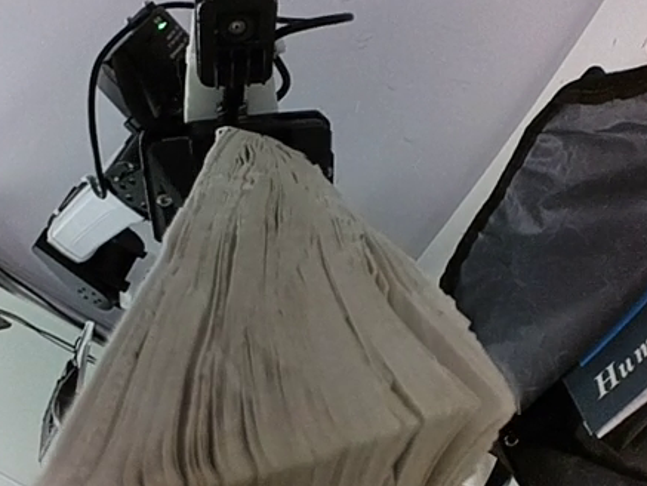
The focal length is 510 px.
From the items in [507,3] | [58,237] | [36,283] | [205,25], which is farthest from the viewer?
[36,283]

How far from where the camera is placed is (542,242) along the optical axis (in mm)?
373

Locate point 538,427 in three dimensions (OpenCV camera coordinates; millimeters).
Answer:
(157, 133, 334)

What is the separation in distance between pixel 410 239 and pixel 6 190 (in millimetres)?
639

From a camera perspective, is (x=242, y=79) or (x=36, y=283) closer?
(x=242, y=79)

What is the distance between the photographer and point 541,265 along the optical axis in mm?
364

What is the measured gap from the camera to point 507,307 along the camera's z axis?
0.37 metres

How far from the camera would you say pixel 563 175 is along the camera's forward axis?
36.8 cm

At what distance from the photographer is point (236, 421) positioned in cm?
5.7

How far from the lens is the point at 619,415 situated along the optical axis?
265mm

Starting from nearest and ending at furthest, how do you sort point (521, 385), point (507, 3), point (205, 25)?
point (205, 25) < point (521, 385) < point (507, 3)

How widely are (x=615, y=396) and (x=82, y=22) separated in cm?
73.6

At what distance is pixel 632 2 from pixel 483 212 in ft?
1.43

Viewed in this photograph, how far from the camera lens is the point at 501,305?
1.237 ft

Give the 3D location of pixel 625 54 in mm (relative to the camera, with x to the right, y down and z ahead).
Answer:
(377, -233, 529)

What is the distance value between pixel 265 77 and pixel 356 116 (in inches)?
18.81

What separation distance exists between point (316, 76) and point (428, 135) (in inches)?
7.16

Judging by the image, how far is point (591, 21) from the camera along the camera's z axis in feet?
2.09

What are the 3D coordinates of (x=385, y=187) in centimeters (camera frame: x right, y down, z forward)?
(9.1, -8.1, 73.8)

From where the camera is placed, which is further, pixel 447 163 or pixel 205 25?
pixel 447 163

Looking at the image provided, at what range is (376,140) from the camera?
28.00 inches

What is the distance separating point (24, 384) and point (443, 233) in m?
1.27
